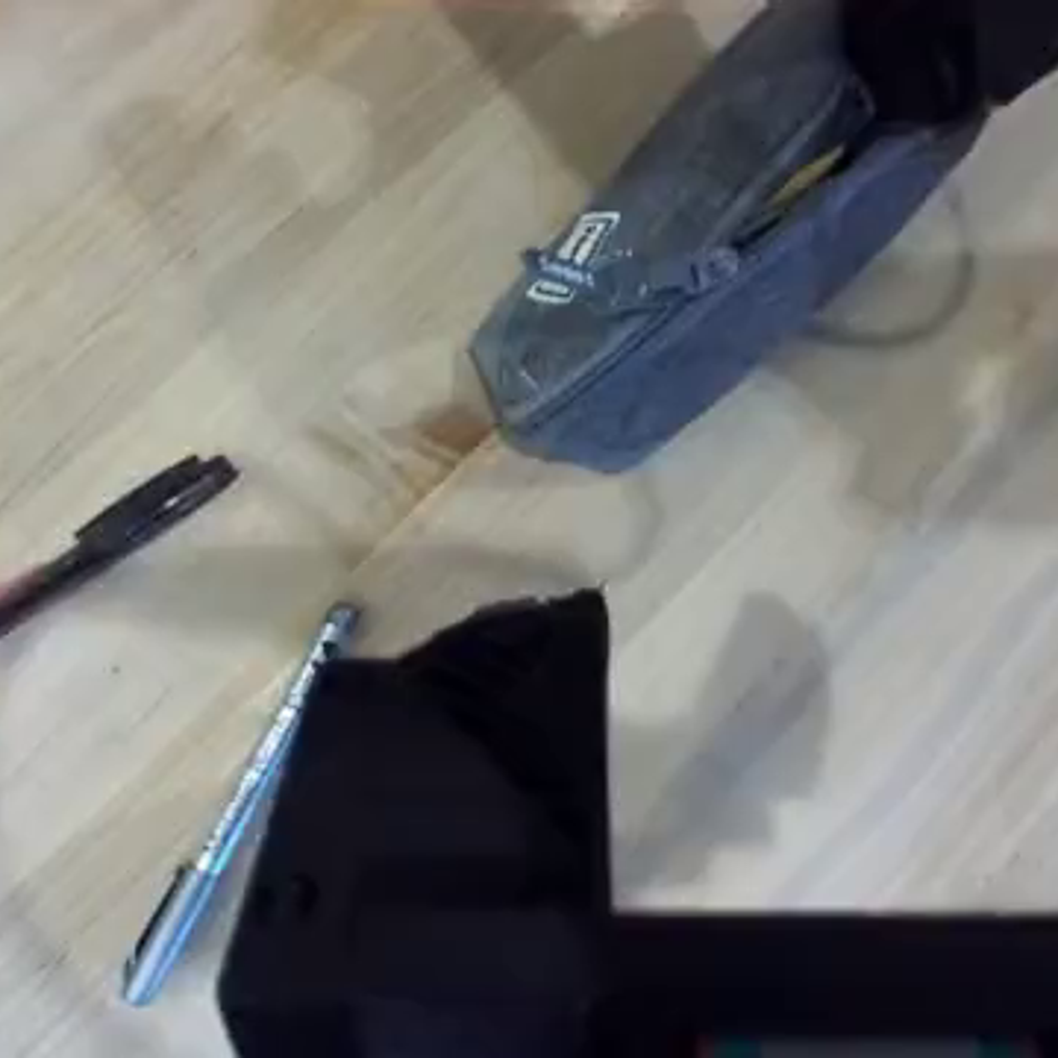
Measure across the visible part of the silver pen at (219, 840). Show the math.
Real span ~ 14.4 cm
Endpoints: (128, 999), (357, 605)
Span in the image = sqrt((357 - 128)**2 + (999 - 605)**2) = 456 px
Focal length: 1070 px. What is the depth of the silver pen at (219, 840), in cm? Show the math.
Depth = focal length * real span / span in the image = 1070 * 14.4 / 456 = 33.8 cm
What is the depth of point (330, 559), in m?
0.376
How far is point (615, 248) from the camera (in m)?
0.340
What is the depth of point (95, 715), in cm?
35.4
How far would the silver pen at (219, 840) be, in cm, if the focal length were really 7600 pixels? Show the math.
Depth = focal length * real span / span in the image = 7600 * 14.4 / 456 = 240.0 cm
